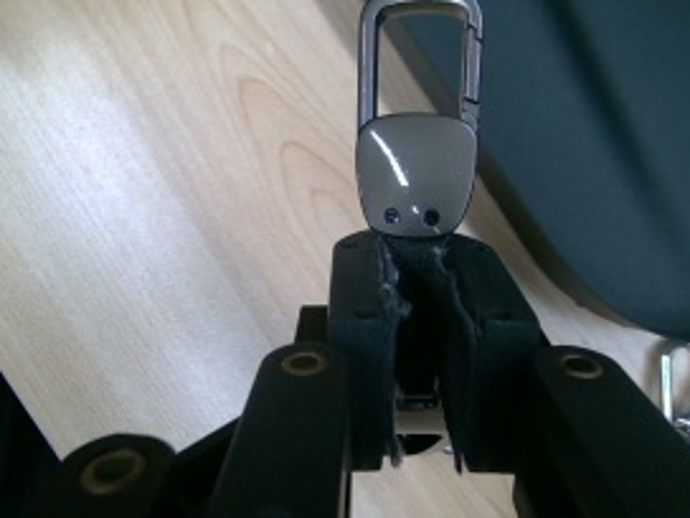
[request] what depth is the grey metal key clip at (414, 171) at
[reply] 103 mm.
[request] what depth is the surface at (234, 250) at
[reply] 215 mm.
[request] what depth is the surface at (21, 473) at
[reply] 229 mm.
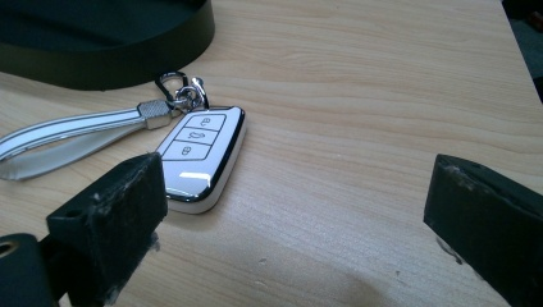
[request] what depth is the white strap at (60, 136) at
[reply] 141 mm.
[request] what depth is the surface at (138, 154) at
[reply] 158 mm.
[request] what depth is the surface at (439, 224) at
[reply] 81 mm.
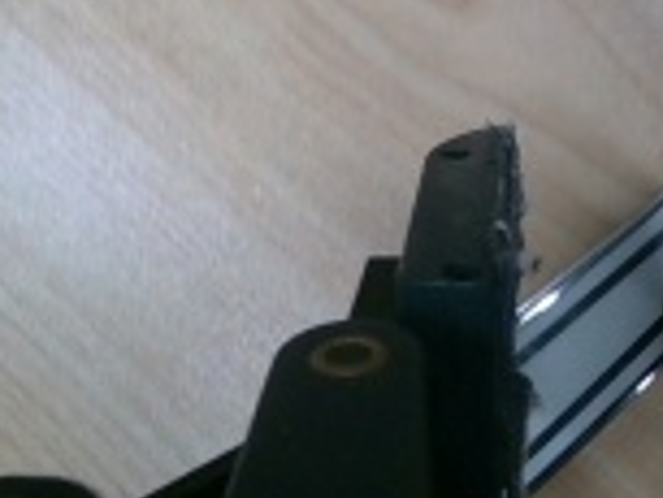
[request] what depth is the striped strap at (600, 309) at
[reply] 112 mm.
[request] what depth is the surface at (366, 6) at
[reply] 130 mm.
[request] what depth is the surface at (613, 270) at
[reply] 113 mm.
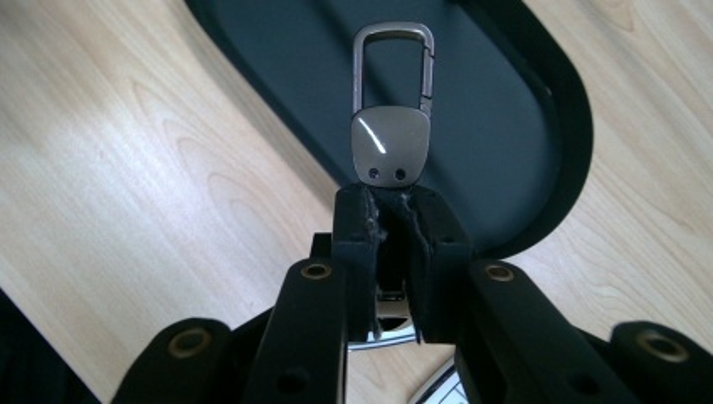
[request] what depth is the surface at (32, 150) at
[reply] 224 mm.
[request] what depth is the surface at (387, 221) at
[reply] 101 mm.
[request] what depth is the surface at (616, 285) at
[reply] 246 mm.
